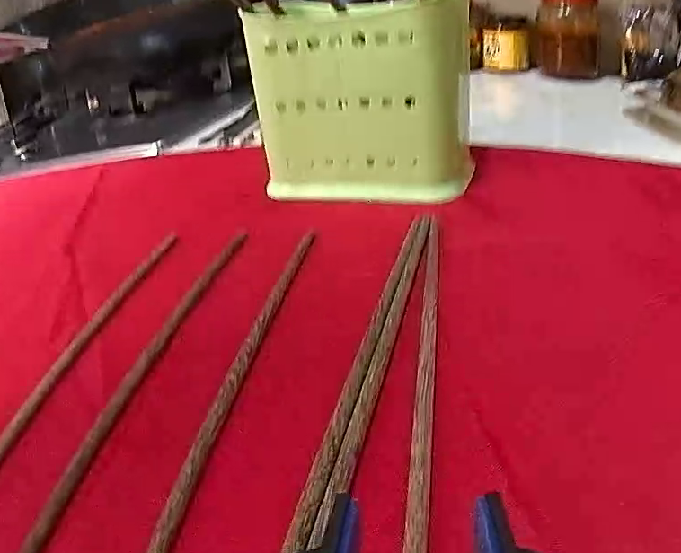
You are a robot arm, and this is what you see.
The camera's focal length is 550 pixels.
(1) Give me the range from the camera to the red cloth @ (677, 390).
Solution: About 18.5 centimetres.
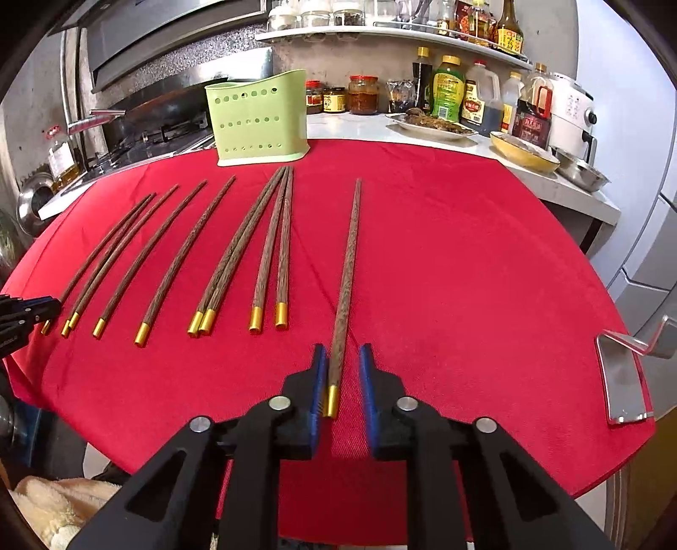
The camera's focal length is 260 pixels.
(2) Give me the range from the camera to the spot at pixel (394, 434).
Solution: About 6.4 centimetres.
